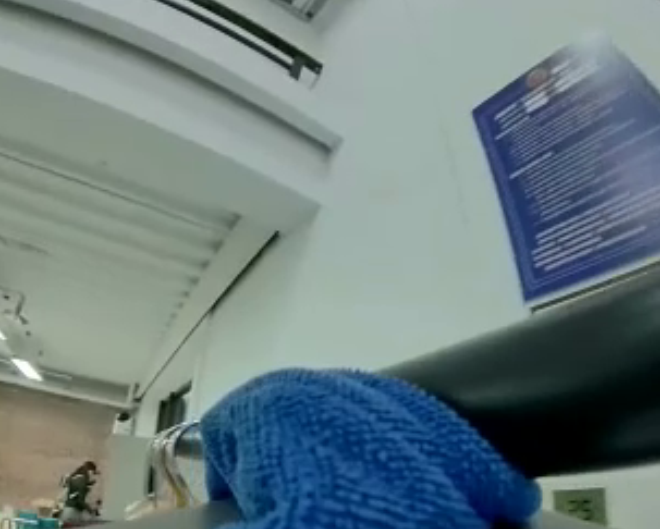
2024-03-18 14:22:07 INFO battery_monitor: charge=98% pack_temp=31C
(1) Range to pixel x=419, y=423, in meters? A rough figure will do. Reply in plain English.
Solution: Roughly 0.06 meters.
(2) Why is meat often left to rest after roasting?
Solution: So it keeps more of its juices
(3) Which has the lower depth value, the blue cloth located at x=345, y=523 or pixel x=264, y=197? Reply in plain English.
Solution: The nearer one is the blue cloth located at x=345, y=523.
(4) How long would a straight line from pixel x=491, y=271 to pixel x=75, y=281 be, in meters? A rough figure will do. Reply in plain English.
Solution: Close to 2.65 meters.
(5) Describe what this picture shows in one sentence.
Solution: A tilted indoor view shows a blue textured cloth close to the camera beside a dark, smooth object, with a blue poster on a pale wall and a person in the background at lower left.
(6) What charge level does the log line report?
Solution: The log line reports a charge of 98%.
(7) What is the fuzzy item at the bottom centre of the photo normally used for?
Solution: Wiping and cleaning surfaces
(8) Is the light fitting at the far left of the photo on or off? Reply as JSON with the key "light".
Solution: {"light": "on"}
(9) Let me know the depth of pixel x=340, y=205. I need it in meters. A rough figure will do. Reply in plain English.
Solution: 1.02 meters.
